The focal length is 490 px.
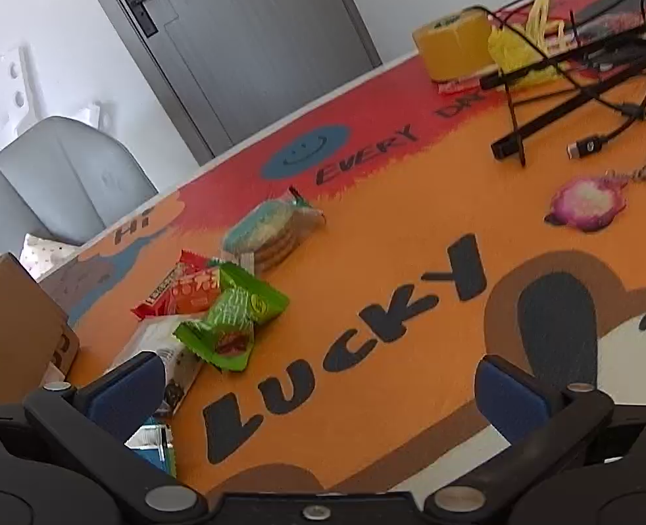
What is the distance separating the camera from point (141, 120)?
1.79 meters

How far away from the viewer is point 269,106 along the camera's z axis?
1917 mm

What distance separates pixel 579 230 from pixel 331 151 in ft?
0.84

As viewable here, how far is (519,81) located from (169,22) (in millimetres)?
1663

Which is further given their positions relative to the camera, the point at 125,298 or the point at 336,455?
the point at 125,298

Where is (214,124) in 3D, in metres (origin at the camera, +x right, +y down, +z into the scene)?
(-0.435, -0.552, 1.887)

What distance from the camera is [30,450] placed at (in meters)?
0.08

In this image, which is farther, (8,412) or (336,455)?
(336,455)

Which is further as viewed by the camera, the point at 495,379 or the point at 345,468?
the point at 345,468

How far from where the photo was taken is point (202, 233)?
0.42m

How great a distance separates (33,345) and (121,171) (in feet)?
2.28

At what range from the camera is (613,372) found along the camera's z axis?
163 mm

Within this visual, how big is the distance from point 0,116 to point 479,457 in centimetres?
207.2

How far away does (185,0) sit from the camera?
1.62 metres

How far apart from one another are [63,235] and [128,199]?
0.549 feet

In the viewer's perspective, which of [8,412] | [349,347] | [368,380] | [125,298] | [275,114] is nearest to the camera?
[8,412]

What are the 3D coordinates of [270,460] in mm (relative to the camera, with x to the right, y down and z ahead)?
(-23, 89, 207)

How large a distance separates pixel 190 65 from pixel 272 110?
387 millimetres

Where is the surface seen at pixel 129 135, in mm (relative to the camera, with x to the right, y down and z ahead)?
(-771, -500, 1807)

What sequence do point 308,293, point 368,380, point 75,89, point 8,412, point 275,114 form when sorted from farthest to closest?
point 275,114 → point 75,89 → point 308,293 → point 368,380 → point 8,412

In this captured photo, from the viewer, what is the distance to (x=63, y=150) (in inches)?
36.05

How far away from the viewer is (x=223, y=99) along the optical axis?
184.9 cm

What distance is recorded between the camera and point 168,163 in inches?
75.09
